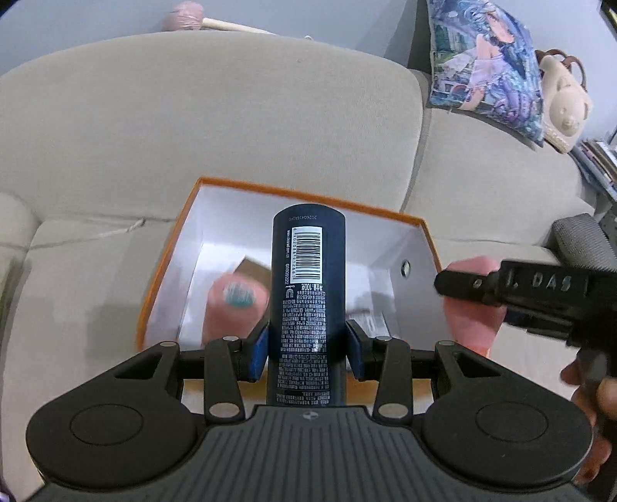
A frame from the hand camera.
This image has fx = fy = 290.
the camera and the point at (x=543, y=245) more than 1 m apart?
No.

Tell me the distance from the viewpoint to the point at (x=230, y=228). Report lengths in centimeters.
36.7 cm.

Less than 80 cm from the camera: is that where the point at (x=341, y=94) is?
Yes.

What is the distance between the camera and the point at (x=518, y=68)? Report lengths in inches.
14.2 in.

